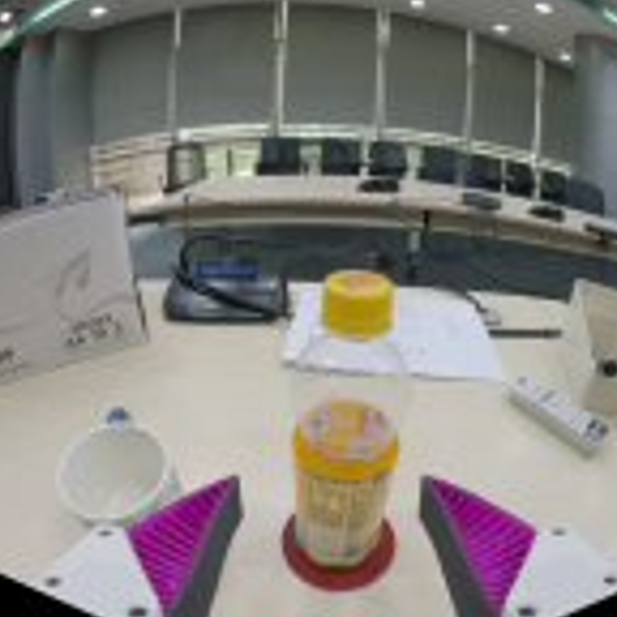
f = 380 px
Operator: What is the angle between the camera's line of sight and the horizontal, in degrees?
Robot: 26
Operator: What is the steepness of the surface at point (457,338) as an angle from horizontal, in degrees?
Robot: 3
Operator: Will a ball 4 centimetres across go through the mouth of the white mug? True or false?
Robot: True.
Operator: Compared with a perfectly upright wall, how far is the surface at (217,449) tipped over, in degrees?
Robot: 90
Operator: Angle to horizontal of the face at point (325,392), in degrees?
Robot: 73
